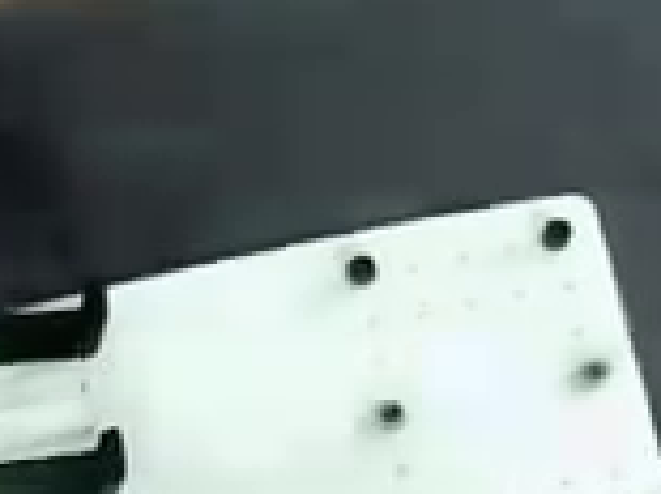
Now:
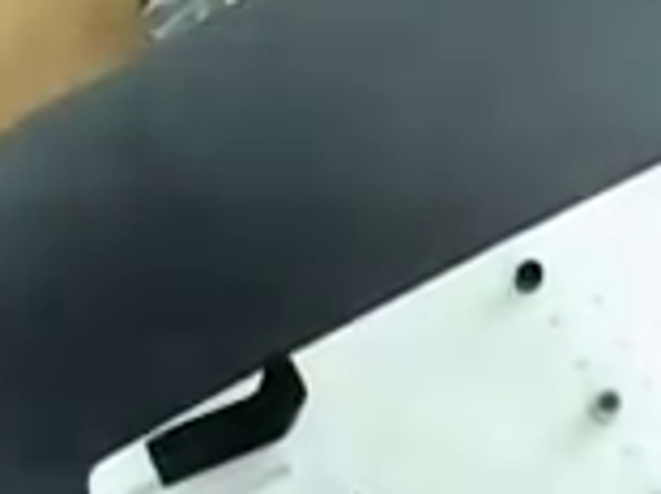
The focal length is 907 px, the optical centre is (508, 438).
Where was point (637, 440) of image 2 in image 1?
[412, 461]
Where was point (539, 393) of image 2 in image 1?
[329, 386]
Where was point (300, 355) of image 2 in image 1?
[120, 287]
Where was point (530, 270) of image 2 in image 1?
[363, 265]
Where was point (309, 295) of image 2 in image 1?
[165, 233]
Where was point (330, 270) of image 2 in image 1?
[192, 215]
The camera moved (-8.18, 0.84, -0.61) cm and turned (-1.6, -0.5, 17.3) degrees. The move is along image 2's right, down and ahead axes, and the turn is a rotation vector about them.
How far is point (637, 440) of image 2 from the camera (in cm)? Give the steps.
Match in image 1: (412, 461)
Lens distortion: small
With the camera's turn undone = (412, 461) rotated by (1.6, 0.5, -17.3) degrees = (427, 462)
Shift in x = 427 - 637 = -210 px
Pixels from centre = 427 - 508 = -81 px
Depth = (focal length * move right - pixels from centre * move ahead) / shift = (907 * (-8.18) - (-81) * (-0.61)) / (-210) = (-7419.26 - 49.41) / (-210) = -7468.67 / (-210) = 35.6 cm
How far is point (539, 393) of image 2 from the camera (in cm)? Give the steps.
Match in image 1: (329, 386)
Lens distortion: small
With the camera's turn undone = (329, 386) rotated by (1.6, 0.5, -17.3) degrees = (326, 415)
Shift in x = 326 - 539 = -213 px
Pixels from centre = 326 - 508 = -182 px
Depth = (focal length * move right - pixels from centre * move ahead) / shift = (907 * (-8.18) - (-182) * (-0.61)) / (-213) = (-7419.26 - 111.02) / (-213) = -7530.28 / (-213) = 35.4 cm
